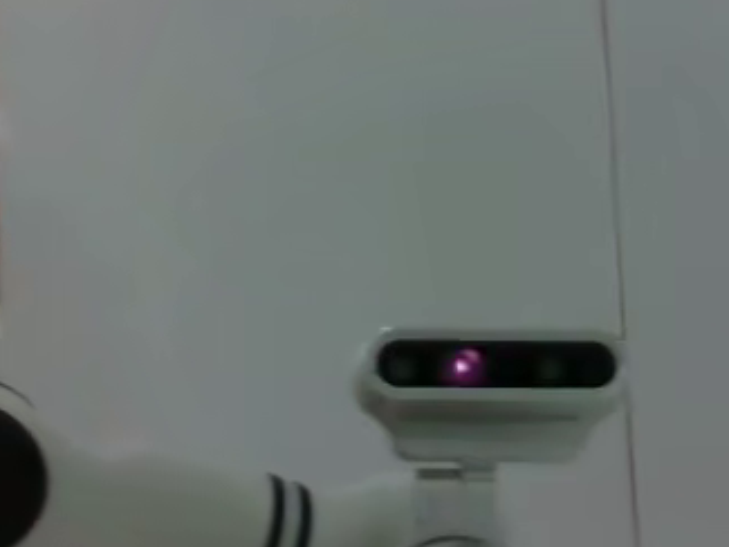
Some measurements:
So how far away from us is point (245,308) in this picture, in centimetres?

about 86.6 cm

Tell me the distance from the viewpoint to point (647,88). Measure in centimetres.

about 83.6 cm

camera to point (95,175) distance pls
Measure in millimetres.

about 884 mm

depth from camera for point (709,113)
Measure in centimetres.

about 83.0 cm

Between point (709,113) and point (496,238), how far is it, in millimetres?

about 151 mm

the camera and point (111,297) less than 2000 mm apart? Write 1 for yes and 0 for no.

1

